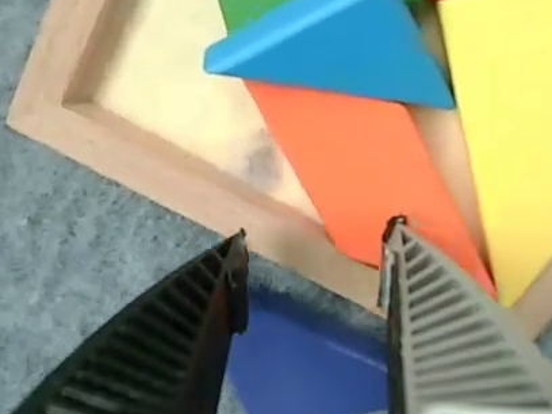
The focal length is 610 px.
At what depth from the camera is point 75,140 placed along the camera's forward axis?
120 millimetres

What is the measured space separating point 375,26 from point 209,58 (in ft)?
0.095

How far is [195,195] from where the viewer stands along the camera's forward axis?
0.408 ft

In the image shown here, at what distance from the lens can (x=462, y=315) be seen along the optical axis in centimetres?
9.8

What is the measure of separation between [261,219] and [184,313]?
28 mm

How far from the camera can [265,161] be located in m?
0.127

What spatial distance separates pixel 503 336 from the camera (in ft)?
0.303

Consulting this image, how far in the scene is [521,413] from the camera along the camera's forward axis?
0.077 metres

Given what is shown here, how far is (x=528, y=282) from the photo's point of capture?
126 mm

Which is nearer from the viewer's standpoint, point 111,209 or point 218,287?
point 218,287

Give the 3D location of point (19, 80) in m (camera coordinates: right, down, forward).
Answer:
(-0.053, -0.026, 0.124)

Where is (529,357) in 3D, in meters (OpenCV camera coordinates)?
(0.036, 0.021, 0.088)

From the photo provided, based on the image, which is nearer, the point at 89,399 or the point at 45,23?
the point at 89,399

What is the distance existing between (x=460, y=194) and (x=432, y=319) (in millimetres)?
37

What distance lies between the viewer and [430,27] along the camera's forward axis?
0.111 m

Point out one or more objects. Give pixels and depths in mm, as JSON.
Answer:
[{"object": "light blue triangle", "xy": [344, 41], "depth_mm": 99}, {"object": "orange parallelogram", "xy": [368, 177], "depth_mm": 118}]

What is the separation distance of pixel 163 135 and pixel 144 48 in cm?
1.8
